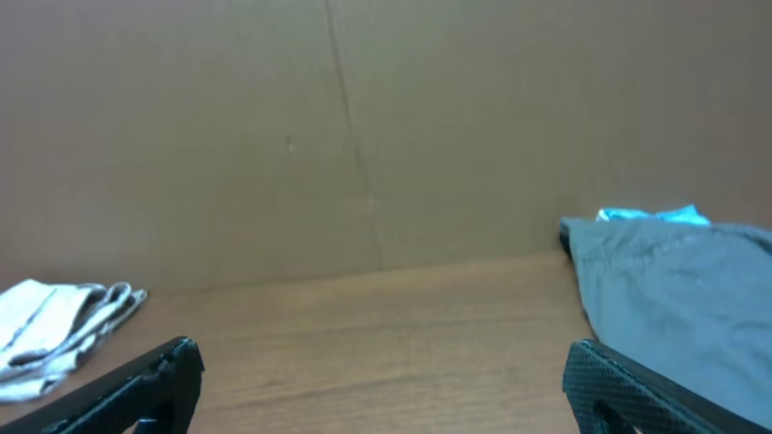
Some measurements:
* **sideways move to the grey cloth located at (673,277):** Right by 303 mm.
* **forward gap from the gripper tips along the gripper's axis to the grey cloth:** 272 mm.
